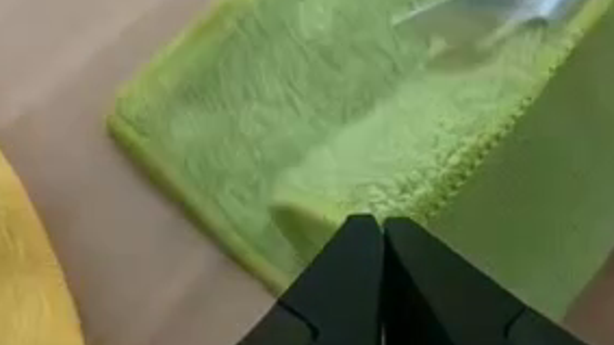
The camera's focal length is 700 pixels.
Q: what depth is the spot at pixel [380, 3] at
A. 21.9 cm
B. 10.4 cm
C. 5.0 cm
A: A
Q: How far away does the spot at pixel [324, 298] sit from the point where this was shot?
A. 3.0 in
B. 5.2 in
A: A
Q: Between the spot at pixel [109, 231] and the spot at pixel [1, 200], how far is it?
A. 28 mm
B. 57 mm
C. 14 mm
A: A
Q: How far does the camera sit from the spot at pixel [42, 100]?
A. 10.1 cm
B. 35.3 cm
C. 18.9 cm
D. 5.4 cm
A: C
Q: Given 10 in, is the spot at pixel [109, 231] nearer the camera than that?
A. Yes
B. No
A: A
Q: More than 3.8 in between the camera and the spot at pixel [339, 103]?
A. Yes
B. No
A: A
